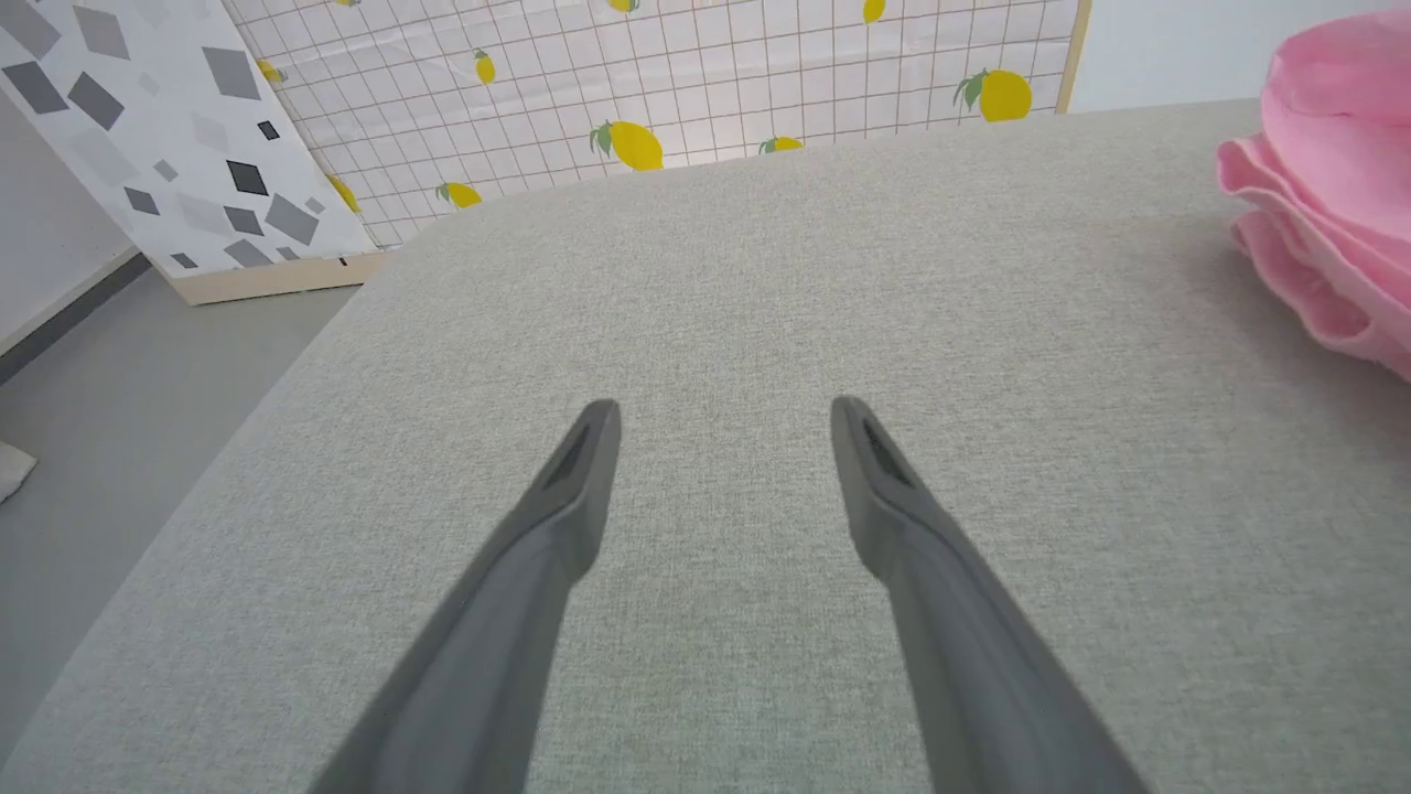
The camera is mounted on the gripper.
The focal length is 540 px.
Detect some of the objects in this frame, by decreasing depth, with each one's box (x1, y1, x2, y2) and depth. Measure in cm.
1. gray diamond pattern board: [0, 0, 376, 278]; 88.8 cm
2. lemon print board: [224, 0, 1089, 247]; 88.3 cm

